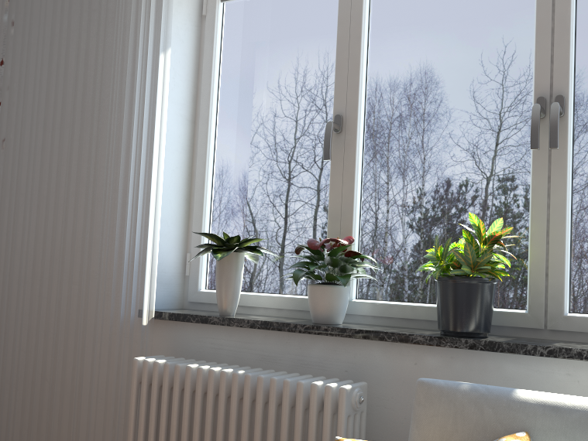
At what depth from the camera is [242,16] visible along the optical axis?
9.72ft

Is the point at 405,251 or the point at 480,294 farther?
the point at 405,251

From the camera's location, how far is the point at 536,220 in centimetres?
216

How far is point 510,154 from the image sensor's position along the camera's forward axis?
7.43 feet

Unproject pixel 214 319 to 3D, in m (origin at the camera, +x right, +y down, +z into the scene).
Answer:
(-0.29, 0.36, 2.52)

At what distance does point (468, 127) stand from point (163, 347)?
1.41m

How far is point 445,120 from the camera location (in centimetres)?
241

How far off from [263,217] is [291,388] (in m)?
0.88

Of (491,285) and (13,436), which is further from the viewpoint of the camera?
(13,436)

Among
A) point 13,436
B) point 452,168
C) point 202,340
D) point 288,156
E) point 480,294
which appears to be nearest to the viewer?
point 480,294

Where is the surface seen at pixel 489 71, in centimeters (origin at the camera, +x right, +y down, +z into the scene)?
(67, -51, 233)

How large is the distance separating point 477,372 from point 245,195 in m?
1.26

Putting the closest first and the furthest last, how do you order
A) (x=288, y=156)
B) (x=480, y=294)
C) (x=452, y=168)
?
(x=480, y=294)
(x=452, y=168)
(x=288, y=156)

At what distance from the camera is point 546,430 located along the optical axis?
5.05 feet

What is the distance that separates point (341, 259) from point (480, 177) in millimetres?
554

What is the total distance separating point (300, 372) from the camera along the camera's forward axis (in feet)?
7.66

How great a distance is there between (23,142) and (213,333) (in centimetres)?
133

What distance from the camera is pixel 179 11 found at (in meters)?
2.93

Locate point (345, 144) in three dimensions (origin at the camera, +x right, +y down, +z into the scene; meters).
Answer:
(0.20, -0.29, 2.57)

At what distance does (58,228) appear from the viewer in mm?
2969

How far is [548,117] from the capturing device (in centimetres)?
217

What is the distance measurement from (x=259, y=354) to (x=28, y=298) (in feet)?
3.92

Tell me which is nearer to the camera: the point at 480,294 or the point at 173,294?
the point at 480,294
